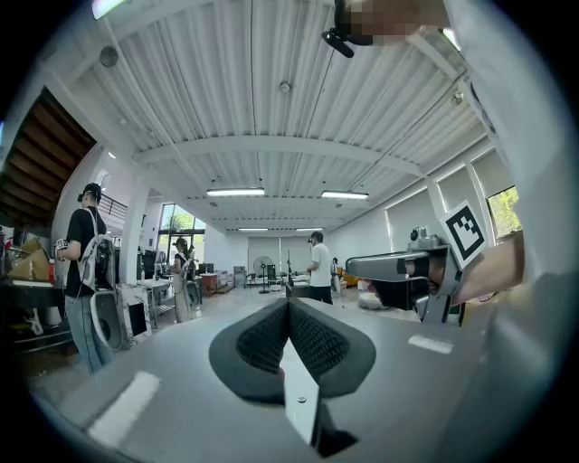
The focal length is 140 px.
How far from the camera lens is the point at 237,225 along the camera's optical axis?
195.17 inches

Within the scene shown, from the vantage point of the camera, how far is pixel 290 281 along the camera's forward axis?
2.532 m

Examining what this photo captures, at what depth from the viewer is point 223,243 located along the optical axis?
5535 millimetres

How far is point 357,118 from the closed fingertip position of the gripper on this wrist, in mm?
2177

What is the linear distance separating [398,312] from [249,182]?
163.83 inches

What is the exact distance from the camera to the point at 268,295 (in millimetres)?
4551

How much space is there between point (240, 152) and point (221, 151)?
390 millimetres

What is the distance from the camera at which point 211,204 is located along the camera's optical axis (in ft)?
9.429

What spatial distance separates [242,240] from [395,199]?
5626 mm

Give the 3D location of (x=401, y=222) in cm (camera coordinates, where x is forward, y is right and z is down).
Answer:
(323.7, 315.3, -24.4)

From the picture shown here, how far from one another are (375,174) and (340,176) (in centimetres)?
81.4

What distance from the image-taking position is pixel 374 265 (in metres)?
0.151

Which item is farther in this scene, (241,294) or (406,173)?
(241,294)

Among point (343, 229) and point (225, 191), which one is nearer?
point (225, 191)

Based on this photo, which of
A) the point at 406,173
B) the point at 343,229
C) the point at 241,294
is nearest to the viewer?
the point at 406,173

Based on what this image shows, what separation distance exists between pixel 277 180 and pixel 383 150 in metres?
2.133

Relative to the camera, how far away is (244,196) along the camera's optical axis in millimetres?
3527

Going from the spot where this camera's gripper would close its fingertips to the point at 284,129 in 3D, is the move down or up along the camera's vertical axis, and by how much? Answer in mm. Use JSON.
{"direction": "up", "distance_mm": 1424}

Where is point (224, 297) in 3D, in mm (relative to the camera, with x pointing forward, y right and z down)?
(3998, -2137, 2228)

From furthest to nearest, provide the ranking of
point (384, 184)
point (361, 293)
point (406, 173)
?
point (361, 293) → point (384, 184) → point (406, 173)

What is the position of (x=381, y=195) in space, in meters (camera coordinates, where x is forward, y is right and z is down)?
(3.510, 2.686, -1.024)

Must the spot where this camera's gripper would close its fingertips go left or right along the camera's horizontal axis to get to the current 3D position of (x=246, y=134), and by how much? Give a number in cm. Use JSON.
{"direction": "left", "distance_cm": 60.6}

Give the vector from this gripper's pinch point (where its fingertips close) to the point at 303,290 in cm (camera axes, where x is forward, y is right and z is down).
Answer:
(209.5, 22.8, 97.2)

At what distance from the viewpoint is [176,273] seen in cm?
202.0

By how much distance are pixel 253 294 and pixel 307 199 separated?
12.332 feet

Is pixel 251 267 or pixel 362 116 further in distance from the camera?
pixel 251 267

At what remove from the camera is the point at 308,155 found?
2.132 metres
